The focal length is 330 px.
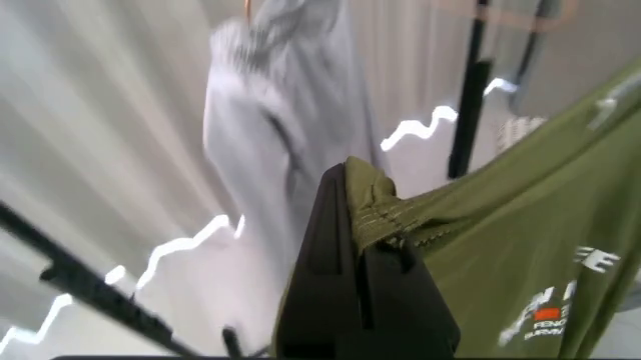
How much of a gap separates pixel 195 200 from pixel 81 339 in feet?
1.952

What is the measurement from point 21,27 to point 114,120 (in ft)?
0.894

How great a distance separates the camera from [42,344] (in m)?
1.105

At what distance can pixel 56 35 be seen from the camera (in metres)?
0.745

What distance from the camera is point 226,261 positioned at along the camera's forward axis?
122.2 centimetres

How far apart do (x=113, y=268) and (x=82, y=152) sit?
47.8cm

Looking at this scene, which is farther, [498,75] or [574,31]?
[498,75]

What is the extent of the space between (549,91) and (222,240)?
1518 mm

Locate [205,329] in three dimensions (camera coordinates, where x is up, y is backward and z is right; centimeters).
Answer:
(-48.3, -105.1, -36.5)

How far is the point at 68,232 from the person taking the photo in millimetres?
1003

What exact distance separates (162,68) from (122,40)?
111mm

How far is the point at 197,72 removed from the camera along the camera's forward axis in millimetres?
943

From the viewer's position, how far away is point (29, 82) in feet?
2.529

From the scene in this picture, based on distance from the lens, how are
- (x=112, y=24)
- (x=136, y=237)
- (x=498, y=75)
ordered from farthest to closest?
1. (x=498, y=75)
2. (x=136, y=237)
3. (x=112, y=24)

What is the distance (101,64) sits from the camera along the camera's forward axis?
82.1 centimetres

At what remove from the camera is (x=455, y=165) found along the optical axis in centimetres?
74.6

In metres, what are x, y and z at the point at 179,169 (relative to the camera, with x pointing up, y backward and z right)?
(0.039, -1.097, -0.467)

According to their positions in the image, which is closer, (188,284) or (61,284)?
(61,284)

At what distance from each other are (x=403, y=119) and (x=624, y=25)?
2.651 feet

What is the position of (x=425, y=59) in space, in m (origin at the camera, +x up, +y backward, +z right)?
(0.501, -1.335, 0.439)

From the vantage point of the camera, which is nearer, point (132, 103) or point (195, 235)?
point (132, 103)

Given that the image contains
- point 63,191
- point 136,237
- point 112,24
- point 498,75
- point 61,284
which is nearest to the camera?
point 61,284

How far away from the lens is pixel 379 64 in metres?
1.239
